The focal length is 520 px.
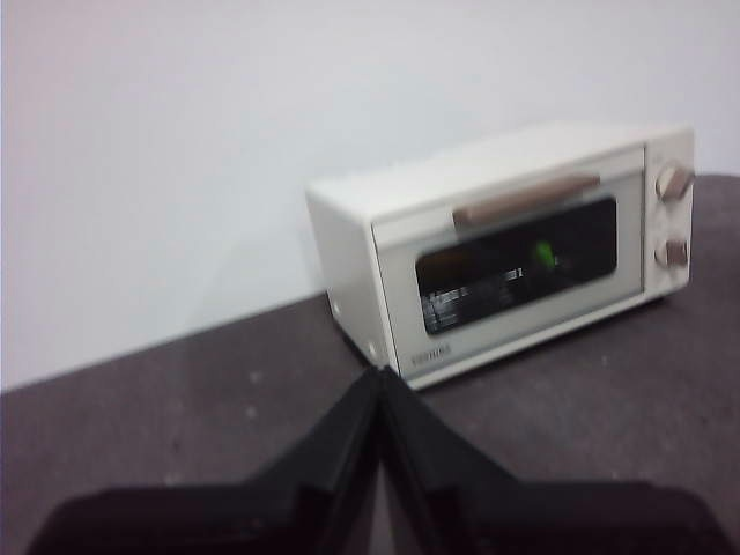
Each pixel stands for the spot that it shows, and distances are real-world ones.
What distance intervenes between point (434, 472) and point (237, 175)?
28.51 inches

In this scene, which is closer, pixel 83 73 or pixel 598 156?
pixel 598 156

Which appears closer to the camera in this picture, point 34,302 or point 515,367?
point 515,367

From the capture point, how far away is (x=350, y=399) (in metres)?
0.11

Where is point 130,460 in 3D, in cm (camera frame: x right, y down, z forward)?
(-24.8, 18.2, 52.6)

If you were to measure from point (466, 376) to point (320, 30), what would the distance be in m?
0.52

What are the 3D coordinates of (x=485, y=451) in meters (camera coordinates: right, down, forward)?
(0.090, 0.148, 0.448)

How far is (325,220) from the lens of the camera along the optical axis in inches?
21.57

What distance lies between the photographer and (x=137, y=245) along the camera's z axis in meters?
0.73

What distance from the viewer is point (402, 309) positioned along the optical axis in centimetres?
47.2

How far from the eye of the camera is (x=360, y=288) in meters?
0.51

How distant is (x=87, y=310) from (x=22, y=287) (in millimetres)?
81

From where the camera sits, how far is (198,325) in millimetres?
792

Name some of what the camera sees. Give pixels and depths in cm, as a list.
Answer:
- eggplant [544, 253]: 52.0 cm
- oven [519, 260]: 51.1 cm

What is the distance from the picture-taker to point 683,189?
0.53 metres

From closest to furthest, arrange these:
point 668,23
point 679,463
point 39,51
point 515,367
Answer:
point 679,463 < point 515,367 < point 39,51 < point 668,23

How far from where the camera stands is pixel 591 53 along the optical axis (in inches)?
36.34

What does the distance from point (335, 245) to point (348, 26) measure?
0.39 metres
